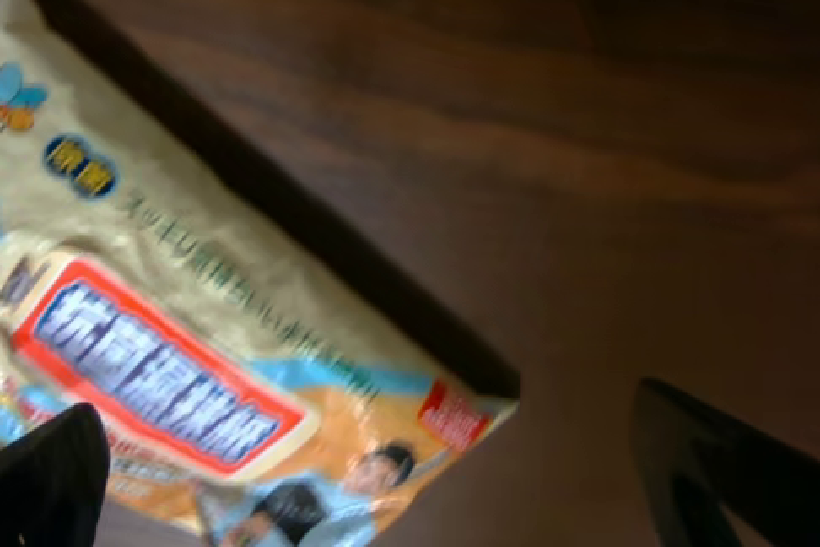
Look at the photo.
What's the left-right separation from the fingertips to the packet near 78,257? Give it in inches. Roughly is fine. 3 to the left
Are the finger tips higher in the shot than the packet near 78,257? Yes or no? No.
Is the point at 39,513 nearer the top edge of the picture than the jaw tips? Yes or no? No.
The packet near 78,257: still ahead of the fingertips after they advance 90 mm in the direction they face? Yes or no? No.
